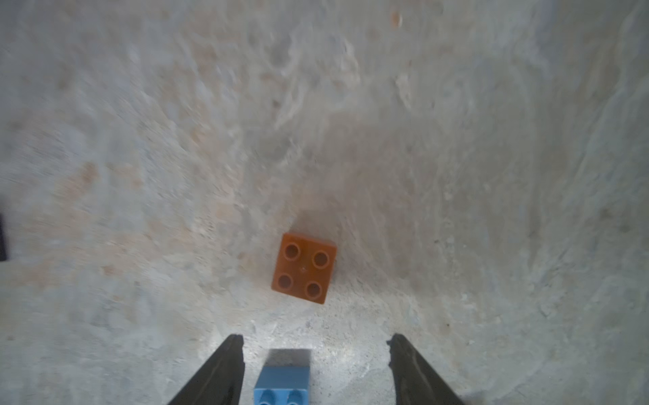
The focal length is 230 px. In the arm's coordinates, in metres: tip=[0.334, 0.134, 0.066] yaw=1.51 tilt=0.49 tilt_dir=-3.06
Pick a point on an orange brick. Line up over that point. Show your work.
Orange brick: pixel (303, 267)
Going straight down, the gripper lands at: (322, 298)
Gap right in the image ≈ -0.010 m
Gap up in the image ≈ 0.022 m
Image right, in the arm's axes = (cos(yaw), sin(yaw)) = (cos(1.51), sin(1.51)) = (0.061, 0.998)
Image up, in the arm's axes = (-sin(yaw), cos(yaw)) = (-0.998, 0.061)
Move = gap right * image right + gap up * image up = -0.010 * (0.061, 0.998) + 0.022 * (-0.998, 0.061) = (-0.023, -0.009) m
New position = tip + move = (0.334, 0.134) + (-0.023, -0.009) = (0.311, 0.125) m
Distance to move = sqrt((-0.023)^2 + (-0.009)^2) = 0.025 m
Already lined up (within 0.02 m)? 0.025 >= 0.02, so no
